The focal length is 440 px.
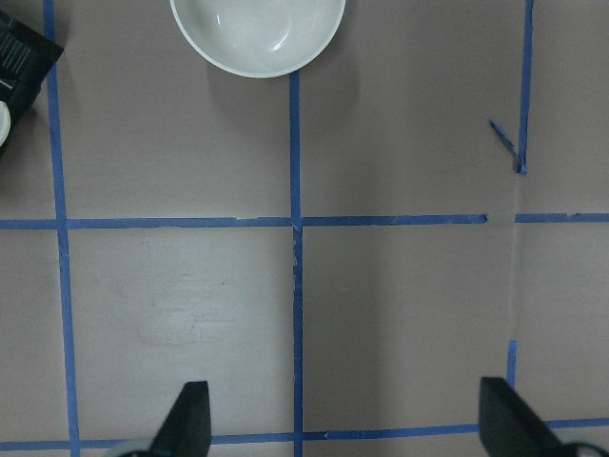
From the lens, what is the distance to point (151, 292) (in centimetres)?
46.3

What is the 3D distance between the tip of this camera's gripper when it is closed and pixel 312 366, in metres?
0.335

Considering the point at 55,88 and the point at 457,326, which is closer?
the point at 55,88

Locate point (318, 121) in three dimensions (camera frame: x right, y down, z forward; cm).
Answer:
(1.2, -11.3, 45.6)

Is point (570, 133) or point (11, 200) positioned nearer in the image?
point (11, 200)

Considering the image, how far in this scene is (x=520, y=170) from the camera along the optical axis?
47.2 cm

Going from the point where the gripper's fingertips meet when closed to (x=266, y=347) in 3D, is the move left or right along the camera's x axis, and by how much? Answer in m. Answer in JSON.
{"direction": "left", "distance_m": 0.056}

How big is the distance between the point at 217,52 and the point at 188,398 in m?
0.346

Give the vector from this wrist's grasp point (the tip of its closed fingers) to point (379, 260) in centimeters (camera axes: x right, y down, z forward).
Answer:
(6.5, -2.5, 31.5)

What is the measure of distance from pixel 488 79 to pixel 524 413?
1.384 ft

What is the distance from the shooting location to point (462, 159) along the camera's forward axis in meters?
0.469

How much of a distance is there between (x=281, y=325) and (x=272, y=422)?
0.361 ft

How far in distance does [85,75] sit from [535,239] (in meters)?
0.499

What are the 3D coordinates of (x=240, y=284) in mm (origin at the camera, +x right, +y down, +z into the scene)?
(-71, 57, 468)

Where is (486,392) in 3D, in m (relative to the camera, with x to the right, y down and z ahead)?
(0.057, 0.051, 0.139)

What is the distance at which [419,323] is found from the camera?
485mm

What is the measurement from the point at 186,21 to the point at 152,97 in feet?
0.303

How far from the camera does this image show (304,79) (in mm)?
451

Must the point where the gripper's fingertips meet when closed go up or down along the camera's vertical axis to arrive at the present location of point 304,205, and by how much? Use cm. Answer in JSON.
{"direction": "up", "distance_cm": 8.4}

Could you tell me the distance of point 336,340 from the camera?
481 mm

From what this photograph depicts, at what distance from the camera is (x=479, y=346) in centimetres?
49.2

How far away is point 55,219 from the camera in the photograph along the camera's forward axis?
1.474 ft

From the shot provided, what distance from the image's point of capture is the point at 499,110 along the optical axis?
1.529 feet

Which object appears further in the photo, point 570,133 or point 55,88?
point 570,133

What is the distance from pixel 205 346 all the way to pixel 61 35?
344 mm
